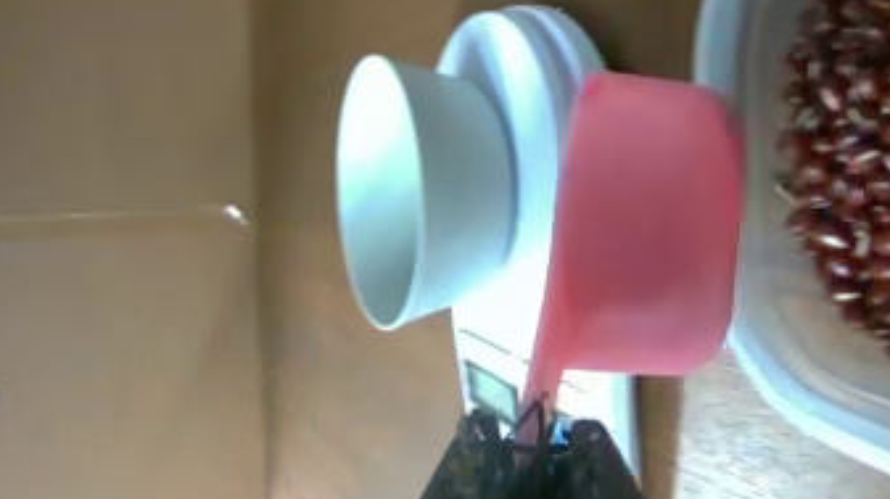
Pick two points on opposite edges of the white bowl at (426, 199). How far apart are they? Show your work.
Actual size ≈ 10.0 cm
Edge pixels: (413, 68), (435, 310)
Size in pixels = sqrt((435 - 413)^2 + (310 - 68)^2) = 243 px
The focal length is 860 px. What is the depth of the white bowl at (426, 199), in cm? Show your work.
Distance = focal length * actual size / size in pixels = 860 * 10.0 / 243 = 35.4 cm
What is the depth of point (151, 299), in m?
1.07
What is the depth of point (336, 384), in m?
0.79
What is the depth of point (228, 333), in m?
1.11
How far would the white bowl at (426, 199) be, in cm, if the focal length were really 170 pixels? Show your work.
Distance = focal length * actual size / size in pixels = 170 * 10.0 / 243 = 7.0 cm
